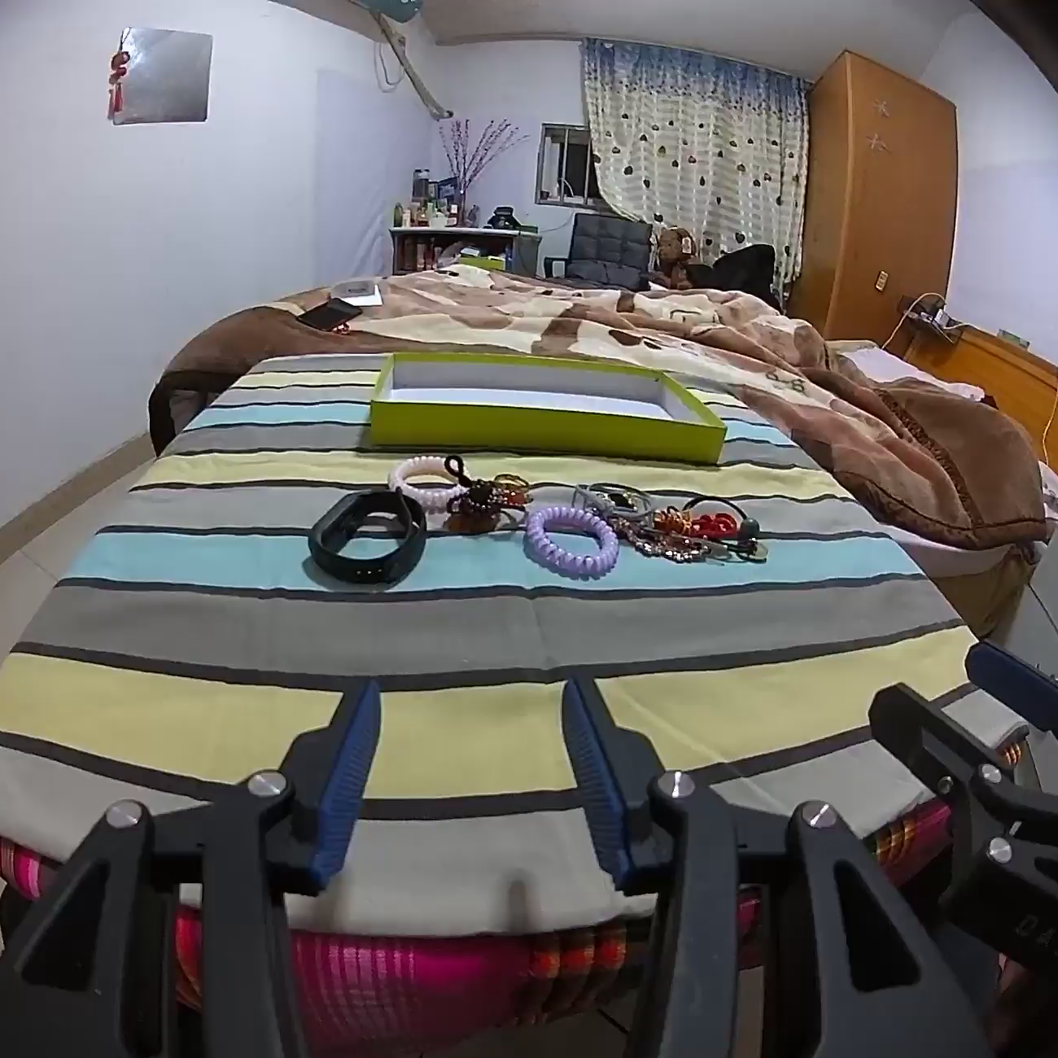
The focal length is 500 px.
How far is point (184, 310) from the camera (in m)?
1.36
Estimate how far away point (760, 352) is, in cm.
102.2
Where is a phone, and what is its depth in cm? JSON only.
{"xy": [328, 313], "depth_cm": 93.3}
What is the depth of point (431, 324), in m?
0.94
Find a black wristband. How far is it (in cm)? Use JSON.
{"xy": [337, 526], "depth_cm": 25.2}
